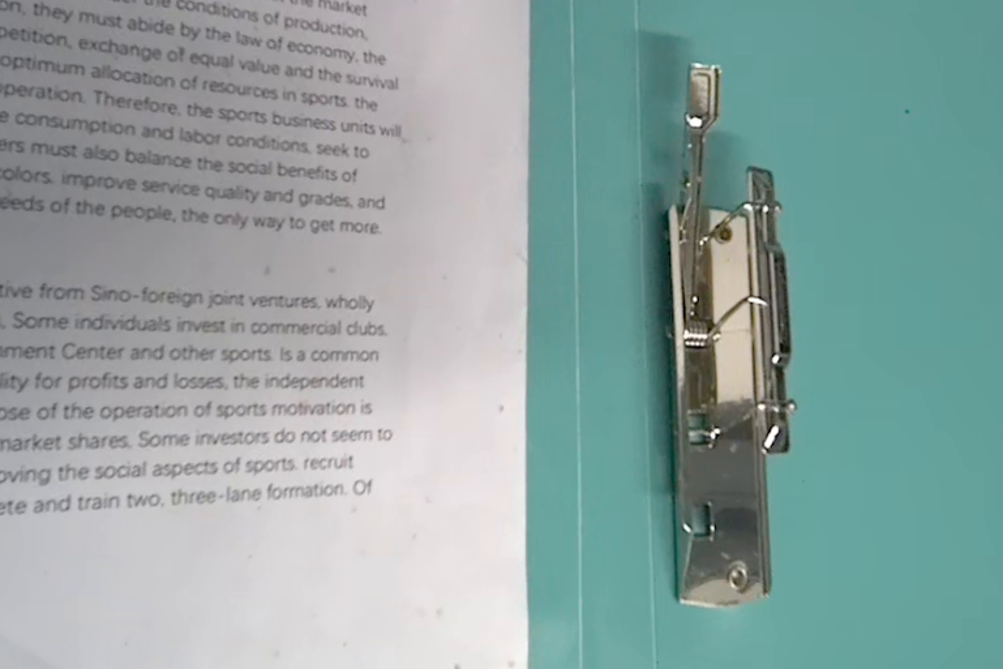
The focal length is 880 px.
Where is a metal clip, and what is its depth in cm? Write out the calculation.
Location: (725, 249)
Edge pixels: (674, 336), (790, 333)
Size in the image = √((790 - 674)² + (336 - 333)²) = 116 px
Physical size ≈ 3.0 cm
Depth = focal length · physical size / size in the image = 880 · 3.0 / 116 = 22.8 cm
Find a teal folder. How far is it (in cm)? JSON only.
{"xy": [934, 60], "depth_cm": 30.1}
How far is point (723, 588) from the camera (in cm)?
23.2
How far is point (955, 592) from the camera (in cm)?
27.0
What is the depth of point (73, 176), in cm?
18.3
